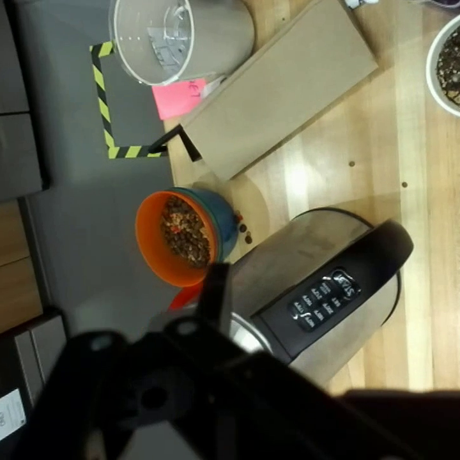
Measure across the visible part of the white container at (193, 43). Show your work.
True span ≈ 13.8 cm
Edge pixels: (114, 42), (253, 42)
Span in the image = 253 - 114 = 139 px
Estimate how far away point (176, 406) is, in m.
0.11
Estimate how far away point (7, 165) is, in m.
2.09
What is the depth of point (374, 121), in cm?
46.6
